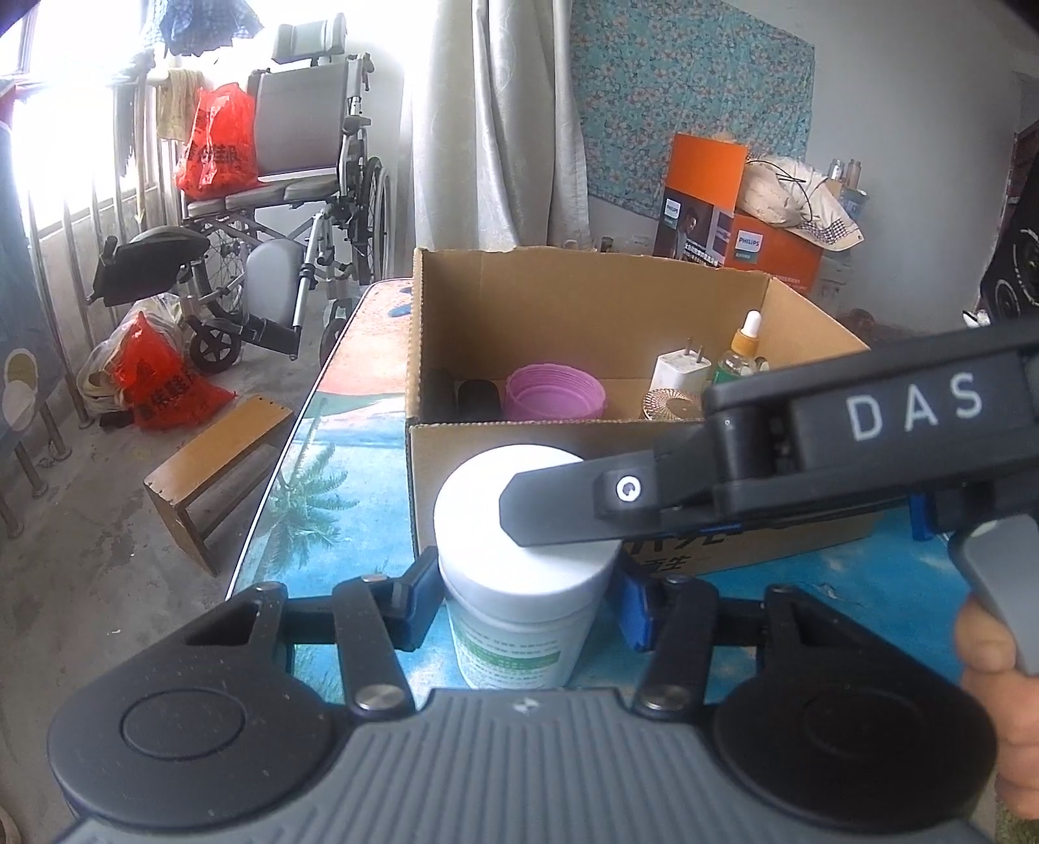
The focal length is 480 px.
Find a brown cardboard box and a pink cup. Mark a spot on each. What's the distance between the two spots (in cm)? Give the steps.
Brown cardboard box: pixel (488, 315), depth ~ 35.7 cm
Pink cup: pixel (539, 391), depth ~ 37.2 cm
Gap across the image ~ 6.9 cm
Depth gap = 37.2 - 35.7 = 1.5 cm
Straight-line distance = sqrt(gap across the image**2 + depth gap**2) = sqrt(6.9**2 + 1.5**2) = 7.1 cm
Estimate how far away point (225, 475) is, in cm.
70.6
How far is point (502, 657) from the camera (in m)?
0.128
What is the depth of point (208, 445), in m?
0.728
